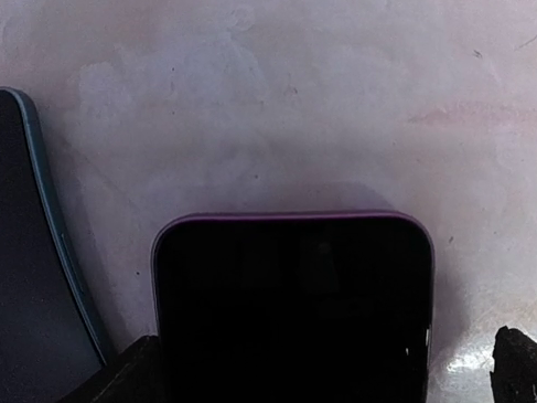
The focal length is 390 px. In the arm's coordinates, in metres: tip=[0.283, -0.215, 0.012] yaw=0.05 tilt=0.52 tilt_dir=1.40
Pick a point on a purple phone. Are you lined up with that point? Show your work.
Purple phone: pixel (294, 317)
Where the gripper would land: (328, 359)
Error right in the image ≈ -0.008 m
Error up in the image ≈ 0.012 m
Image right, in the arm's axes = (cos(yaw), sin(yaw)) = (cos(0.05), sin(0.05)) = (0.999, 0.050)
Image up, in the arm's axes = (-sin(yaw), cos(yaw)) = (-0.050, 0.999)
Move = error right · image right + error up · image up = -0.008 · (0.999, 0.050) + 0.012 · (-0.050, 0.999) = (-0.009, 0.012) m
New position = tip + move = (0.283, -0.215) + (-0.009, 0.012) = (0.274, -0.203) m
Distance to move = √((-0.009)² + 0.012²) = 0.015 m
Lined up (within 0.02 m)? 0.015 < 0.02, so yes
